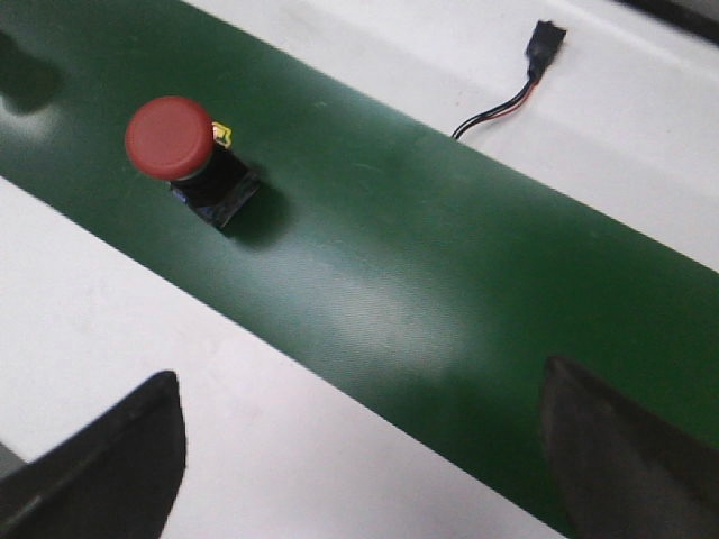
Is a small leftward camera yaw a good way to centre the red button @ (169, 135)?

yes

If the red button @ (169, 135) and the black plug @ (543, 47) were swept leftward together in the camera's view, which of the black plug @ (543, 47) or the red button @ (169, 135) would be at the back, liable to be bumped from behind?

the black plug

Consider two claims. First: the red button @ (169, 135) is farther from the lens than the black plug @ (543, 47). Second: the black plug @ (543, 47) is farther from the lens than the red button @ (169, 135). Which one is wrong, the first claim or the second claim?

the first claim

